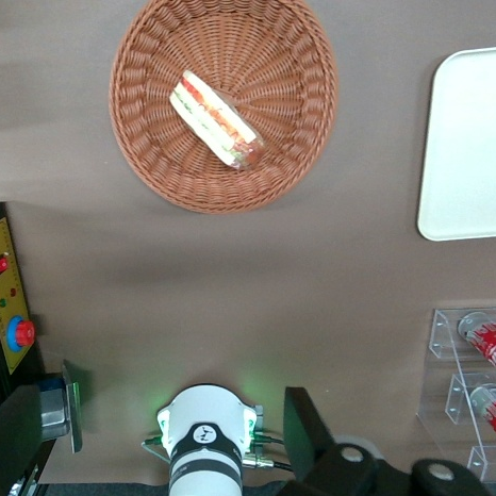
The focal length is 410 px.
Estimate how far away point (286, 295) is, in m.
0.693
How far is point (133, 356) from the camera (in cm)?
75.4
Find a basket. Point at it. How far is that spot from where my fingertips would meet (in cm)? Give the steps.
Where the fingertips would meet: at (165, 393), depth ≈ 16.3 cm
Basket: at (261, 52), depth ≈ 54.2 cm
Forward = object depth - fingertip depth = 54.2 - 16.3 = 37.9 cm
Right of the fingertips ≈ 9.7 cm
Down from the fingertips ≈ -32.7 cm
Distance = sqrt(forward^2 + right^2 + down^2) = sqrt(37.9^2 + 9.7^2 + (-32.7)^2) = 51.0 cm
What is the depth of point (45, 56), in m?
0.568
